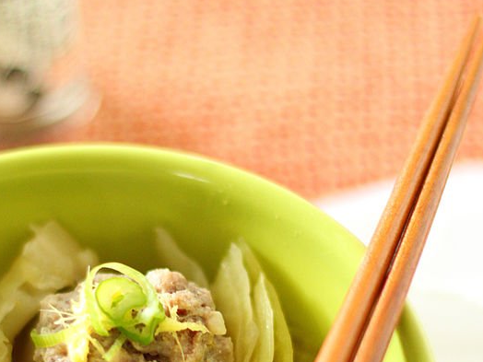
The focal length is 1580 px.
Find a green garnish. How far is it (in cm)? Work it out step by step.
Pixel: (113, 314)
Edge pixels: (30, 337), (203, 323)
Apparent size = √((203 - 30)² + (337 - 323)²) = 174 px
Actual size ≈ 4.2 cm
Distance = focal length · actual size / apparent size = 1580 · 4.2 / 174 = 38.1 cm
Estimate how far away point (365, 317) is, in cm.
36.1
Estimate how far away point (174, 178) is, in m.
0.415
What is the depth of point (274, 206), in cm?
40.6
